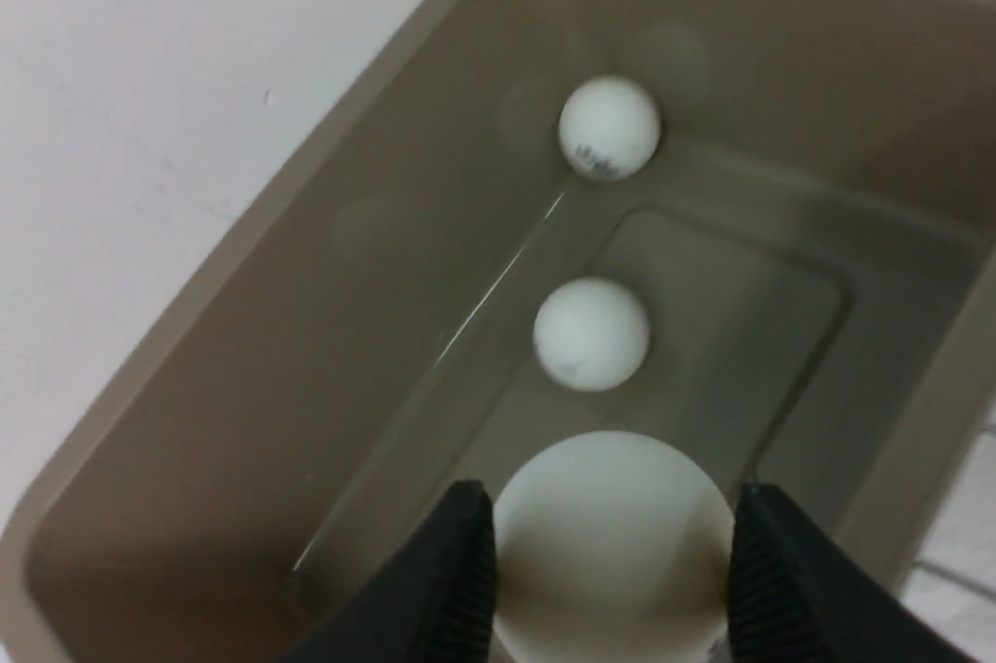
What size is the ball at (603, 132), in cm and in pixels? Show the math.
Physical size ≈ 4.1 cm
Edges: (568, 161), (649, 96)
Apparent size = sqrt((649 - 568)^2 + (161 - 96)^2) = 104 px
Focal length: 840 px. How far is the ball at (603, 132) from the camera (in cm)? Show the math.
Distance from the camera = focal length * physical size / apparent size = 840 * 4.1 / 104 = 33.1 cm
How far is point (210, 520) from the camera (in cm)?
28.9
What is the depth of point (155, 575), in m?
0.274
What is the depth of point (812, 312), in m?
0.296
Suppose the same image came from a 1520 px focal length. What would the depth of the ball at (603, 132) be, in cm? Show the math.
Distance from the camera = focal length * physical size / apparent size = 1520 * 4.1 / 104 = 59.9 cm
